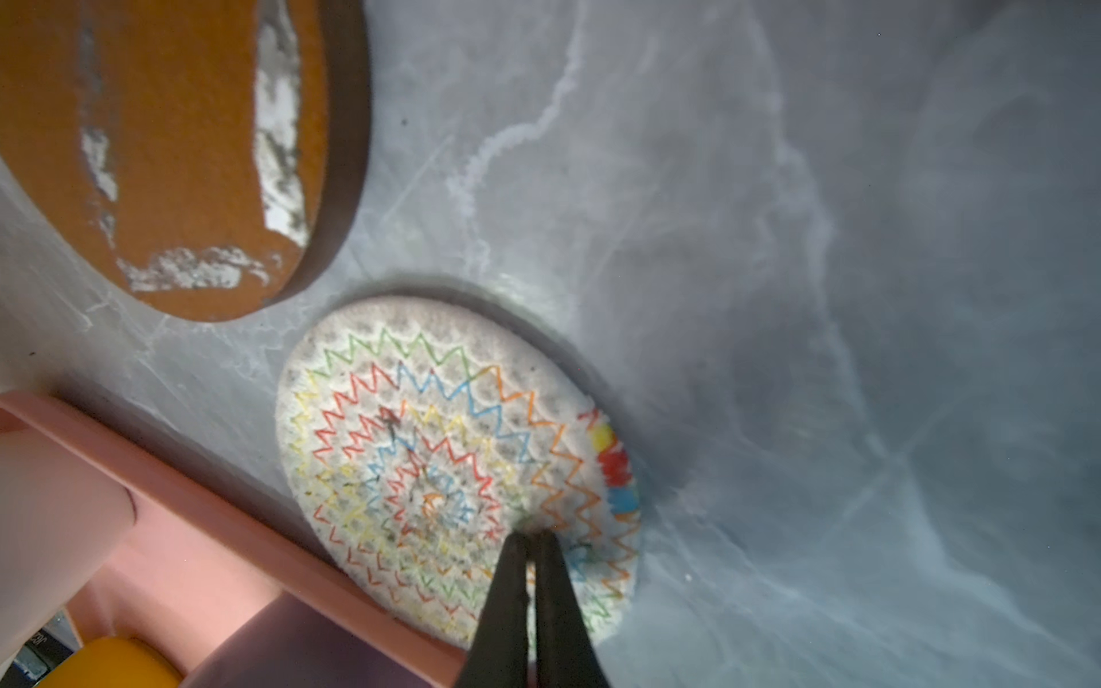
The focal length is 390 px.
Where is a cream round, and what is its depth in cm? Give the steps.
Pixel: (417, 446)
Endpoints: (303, 336), (619, 620)
Size in the image = sqrt((619 - 303)^2 + (620 - 336)^2) = 425 px
True size: about 10.2 cm
Depth = focal length * true size / size in the image = 390 * 10.2 / 425 = 9.4 cm
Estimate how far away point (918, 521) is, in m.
0.071
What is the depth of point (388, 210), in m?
0.081
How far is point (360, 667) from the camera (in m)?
0.125
